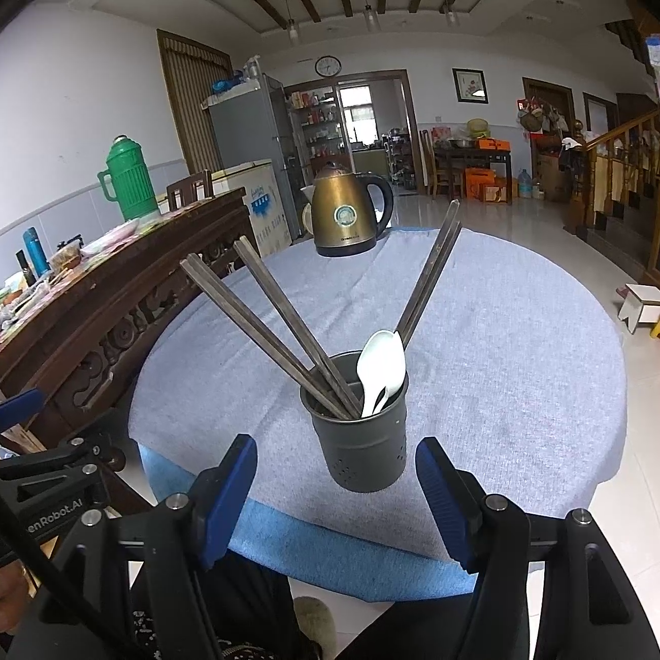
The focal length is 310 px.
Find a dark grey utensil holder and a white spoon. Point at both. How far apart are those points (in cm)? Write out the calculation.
Dark grey utensil holder: pixel (363, 437), depth ≈ 21.1 cm
White spoon: pixel (382, 368), depth ≈ 21.9 cm
Offset in the image plane ≈ 4.9 cm
Depth offset = 21.9 - 21.1 = 0.8 cm
Distance = sqrt(offset in the image plane^2 + depth offset^2) = sqrt(4.9^2 + 0.8^2) = 5.0 cm
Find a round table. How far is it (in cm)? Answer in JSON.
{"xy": [506, 356], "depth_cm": 35.7}
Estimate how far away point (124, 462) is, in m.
0.469
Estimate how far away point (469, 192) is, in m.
3.462
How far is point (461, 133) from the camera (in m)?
3.244
